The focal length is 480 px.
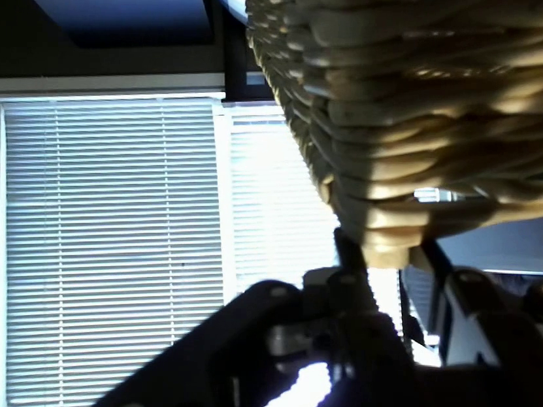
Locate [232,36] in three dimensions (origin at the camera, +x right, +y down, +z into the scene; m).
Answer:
(-0.137, -0.599, 1.741)

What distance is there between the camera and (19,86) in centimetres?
169.1

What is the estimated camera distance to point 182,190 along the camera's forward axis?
1.691m

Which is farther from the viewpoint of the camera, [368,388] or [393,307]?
[393,307]

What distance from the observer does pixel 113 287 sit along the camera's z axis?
163.7 cm

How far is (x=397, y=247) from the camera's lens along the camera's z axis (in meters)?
0.142

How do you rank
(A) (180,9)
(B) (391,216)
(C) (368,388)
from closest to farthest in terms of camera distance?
(C) (368,388)
(B) (391,216)
(A) (180,9)

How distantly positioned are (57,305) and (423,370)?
68.02 inches

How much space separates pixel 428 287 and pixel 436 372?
0.158ft

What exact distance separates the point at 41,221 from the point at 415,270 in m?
1.718

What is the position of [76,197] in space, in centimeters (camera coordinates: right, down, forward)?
(-66.6, -2.0, 167.3)

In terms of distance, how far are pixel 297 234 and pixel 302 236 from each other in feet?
0.055

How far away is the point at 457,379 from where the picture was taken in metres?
0.091

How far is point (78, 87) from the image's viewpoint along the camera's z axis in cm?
171.0

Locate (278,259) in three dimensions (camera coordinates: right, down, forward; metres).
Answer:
(0.026, 0.196, 1.668)

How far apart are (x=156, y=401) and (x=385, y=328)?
0.046 m

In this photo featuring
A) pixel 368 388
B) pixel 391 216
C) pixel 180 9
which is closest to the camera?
pixel 368 388

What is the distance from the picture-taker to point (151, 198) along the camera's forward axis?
168.2cm

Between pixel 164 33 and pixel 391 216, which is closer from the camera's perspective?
pixel 391 216

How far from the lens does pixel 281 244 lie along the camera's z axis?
167.5 cm

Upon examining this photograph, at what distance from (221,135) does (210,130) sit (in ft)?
0.150

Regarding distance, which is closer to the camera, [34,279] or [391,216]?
[391,216]

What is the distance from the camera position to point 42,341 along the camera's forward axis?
5.276ft
